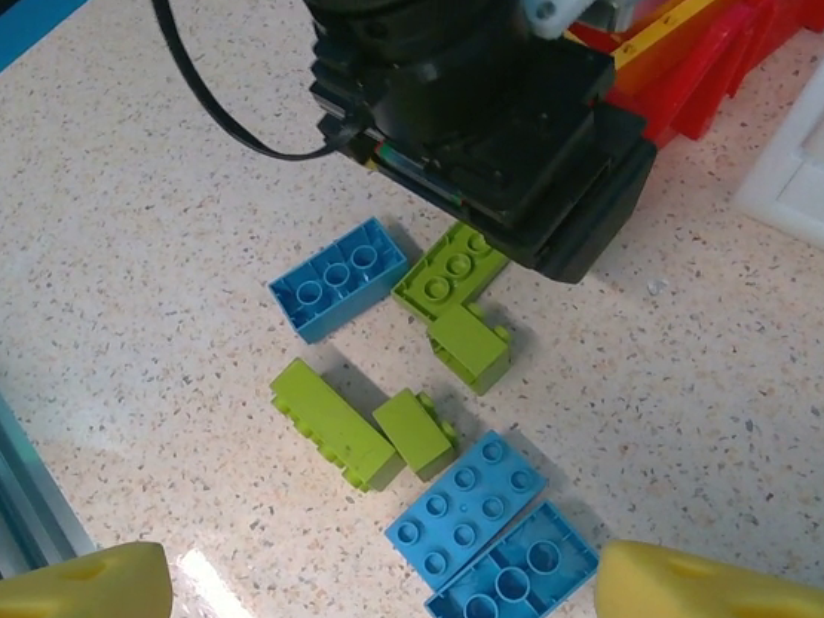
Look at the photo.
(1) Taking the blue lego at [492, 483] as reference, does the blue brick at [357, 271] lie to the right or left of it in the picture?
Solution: left
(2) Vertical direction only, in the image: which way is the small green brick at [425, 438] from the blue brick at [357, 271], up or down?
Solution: down
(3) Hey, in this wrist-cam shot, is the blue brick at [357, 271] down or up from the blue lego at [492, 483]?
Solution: up
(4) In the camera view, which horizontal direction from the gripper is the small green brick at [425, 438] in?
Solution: right
